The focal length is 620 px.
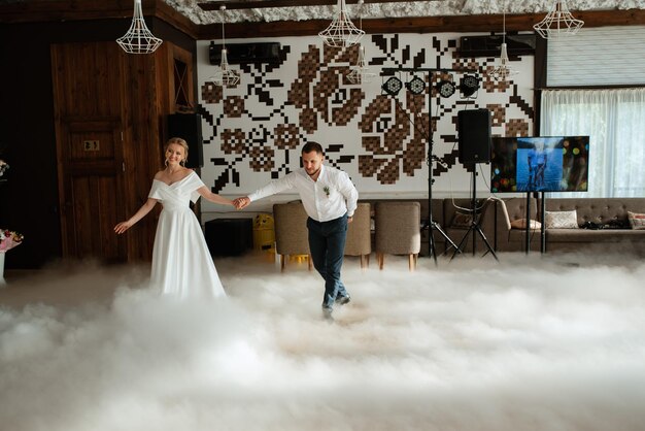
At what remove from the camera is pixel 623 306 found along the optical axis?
4.84m

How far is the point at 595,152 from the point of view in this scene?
26.5 ft

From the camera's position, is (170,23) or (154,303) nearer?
(154,303)

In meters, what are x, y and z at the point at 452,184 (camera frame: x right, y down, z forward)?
(1.74, -0.42, 8.34)

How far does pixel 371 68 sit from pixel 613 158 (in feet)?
11.0

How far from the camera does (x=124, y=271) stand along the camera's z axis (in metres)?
6.77

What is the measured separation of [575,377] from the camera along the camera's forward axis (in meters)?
3.28

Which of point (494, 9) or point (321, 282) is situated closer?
point (321, 282)

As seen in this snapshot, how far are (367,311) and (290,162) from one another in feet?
13.0

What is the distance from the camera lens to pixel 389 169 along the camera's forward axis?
8.39m

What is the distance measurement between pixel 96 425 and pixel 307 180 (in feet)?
7.67

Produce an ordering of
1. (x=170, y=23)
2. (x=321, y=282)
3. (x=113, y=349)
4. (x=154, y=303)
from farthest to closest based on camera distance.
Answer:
(x=170, y=23)
(x=321, y=282)
(x=154, y=303)
(x=113, y=349)

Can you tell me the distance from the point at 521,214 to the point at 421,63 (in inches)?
92.9

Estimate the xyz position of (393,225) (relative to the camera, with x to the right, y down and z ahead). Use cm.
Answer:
(72, 10, 639)

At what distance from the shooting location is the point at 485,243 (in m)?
6.97

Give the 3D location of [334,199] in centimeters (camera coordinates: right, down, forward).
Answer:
(9, -12, 457)

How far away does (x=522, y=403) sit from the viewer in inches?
117

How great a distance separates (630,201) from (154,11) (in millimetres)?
6046

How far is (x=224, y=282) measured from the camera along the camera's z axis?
20.2 feet

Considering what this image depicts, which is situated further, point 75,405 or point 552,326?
point 552,326

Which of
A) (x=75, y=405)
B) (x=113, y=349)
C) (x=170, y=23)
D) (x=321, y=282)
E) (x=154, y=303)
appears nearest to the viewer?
(x=75, y=405)

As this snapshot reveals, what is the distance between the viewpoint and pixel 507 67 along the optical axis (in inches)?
304

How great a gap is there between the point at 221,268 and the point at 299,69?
3.01 m
